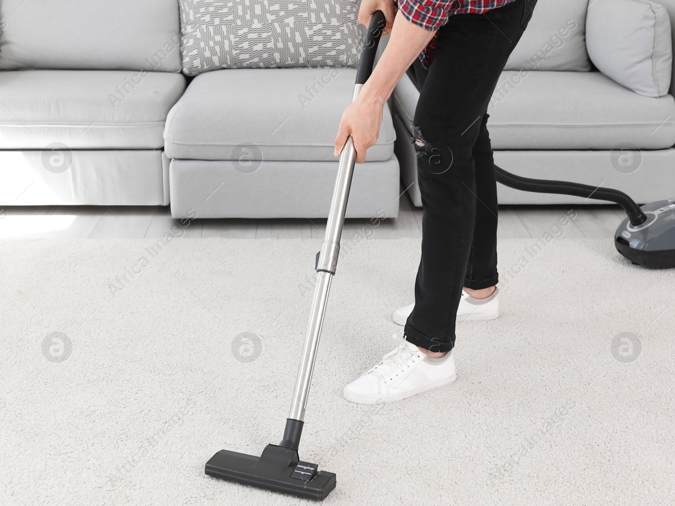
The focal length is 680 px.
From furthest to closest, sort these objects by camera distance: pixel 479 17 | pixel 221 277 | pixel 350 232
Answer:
pixel 350 232 > pixel 221 277 > pixel 479 17

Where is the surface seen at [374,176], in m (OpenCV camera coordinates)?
(0.12, -0.25, 2.23)

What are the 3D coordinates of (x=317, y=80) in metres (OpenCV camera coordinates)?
(-0.07, -0.61, 2.40)

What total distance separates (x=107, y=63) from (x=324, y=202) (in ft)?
3.50

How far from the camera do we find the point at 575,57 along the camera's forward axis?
8.80 feet

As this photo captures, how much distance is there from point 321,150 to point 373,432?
44.5 inches

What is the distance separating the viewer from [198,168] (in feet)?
7.21

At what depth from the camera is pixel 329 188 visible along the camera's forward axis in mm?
2240

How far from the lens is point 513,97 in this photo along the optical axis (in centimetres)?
231

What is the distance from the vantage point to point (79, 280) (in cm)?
190

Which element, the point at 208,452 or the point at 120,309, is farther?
the point at 120,309

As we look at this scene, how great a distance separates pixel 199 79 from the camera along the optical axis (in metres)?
2.50

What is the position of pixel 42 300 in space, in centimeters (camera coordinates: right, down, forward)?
(-78, 13, 179)

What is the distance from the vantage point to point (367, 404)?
1.38 meters

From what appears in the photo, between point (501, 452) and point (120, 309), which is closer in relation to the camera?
point (501, 452)

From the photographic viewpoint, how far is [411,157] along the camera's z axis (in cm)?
238

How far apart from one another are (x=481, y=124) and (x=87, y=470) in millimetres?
1005

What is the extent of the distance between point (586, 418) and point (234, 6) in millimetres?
2032

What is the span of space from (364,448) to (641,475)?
0.49 m

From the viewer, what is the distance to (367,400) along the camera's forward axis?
1382 mm

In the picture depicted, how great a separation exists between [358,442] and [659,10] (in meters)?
1.90

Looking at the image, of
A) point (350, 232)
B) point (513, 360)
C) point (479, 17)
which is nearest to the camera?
point (479, 17)
